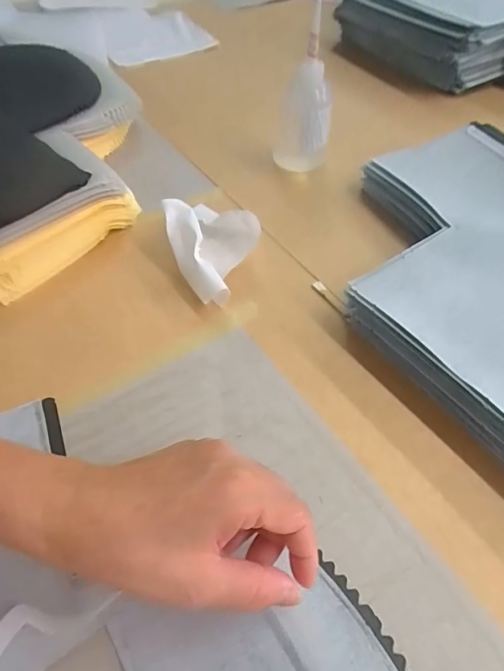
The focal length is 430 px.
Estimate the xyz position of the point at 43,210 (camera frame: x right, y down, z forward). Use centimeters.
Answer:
(-18.8, -11.3, 38.1)

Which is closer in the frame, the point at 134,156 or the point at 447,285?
the point at 447,285

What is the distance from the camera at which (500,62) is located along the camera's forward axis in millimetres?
645

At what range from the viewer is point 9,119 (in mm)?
472

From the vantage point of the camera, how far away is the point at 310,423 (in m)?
0.332

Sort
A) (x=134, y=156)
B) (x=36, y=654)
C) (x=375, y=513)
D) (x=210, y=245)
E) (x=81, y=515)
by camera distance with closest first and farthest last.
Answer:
(x=81, y=515)
(x=36, y=654)
(x=375, y=513)
(x=210, y=245)
(x=134, y=156)

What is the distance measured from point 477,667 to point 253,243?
13.49 inches

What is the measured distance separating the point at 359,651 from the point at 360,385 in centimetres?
17.7

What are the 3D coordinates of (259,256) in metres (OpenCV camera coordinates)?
(0.007, -0.081, 0.435)

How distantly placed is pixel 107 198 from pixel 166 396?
218 millimetres

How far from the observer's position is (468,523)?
29.3cm

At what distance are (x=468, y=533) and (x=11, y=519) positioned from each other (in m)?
0.275

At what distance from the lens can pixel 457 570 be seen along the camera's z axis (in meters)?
0.276

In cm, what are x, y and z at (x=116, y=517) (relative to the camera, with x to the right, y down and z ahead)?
(-6.2, 8.4, 19.7)

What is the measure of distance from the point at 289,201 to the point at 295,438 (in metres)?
0.319

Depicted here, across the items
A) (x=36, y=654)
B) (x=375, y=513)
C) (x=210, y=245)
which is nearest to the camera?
(x=36, y=654)

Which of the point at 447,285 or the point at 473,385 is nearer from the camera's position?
the point at 473,385

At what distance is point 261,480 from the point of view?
21.5cm

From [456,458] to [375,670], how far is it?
14.9 centimetres

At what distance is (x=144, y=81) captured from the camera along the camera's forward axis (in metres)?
0.730

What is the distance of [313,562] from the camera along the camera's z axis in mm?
233

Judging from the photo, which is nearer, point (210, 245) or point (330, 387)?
point (330, 387)

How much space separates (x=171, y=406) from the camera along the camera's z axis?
331mm
